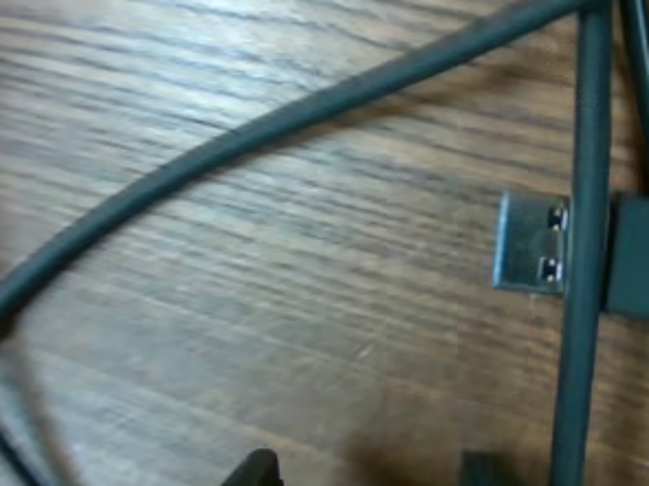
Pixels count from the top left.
Is the spot at 273,473 at less than 6.1 inches from the camera? Answer yes or no.

yes

Is the spot at 641,313 at less than 1.9 inches from the camera? Answer yes or no.

no

Is the spot at 511,438 at less than 2 inches from the camera? Answer yes or no.

no

Is the spot at 641,434 at less than 5.1 inches from the camera? Answer yes or no.

yes

Is the spot at 419,293 at less than 3 inches from the camera? Answer yes or no.

no

